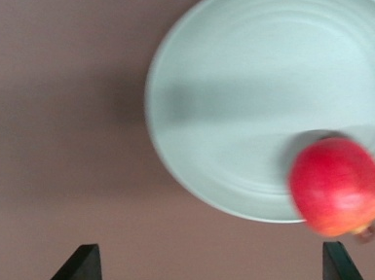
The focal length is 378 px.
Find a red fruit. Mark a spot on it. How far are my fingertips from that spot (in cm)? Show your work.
Where the fingertips would meet: at (212, 249), depth ~ 16.4 cm
Red fruit: at (338, 186), depth ~ 28.4 cm
Ahead = object depth - fingertip depth = 28.4 - 16.4 = 12.0 cm
Right of the fingertips ~ 8.7 cm
Down from the fingertips ~ -0.4 cm
Total distance = sqrt(ahead**2 + right**2 + down**2) = sqrt(12.0**2 + 8.7**2 + (-0.4)**2) = 14.8 cm
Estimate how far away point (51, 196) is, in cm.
38.8
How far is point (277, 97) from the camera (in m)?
0.32
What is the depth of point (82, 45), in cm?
31.0
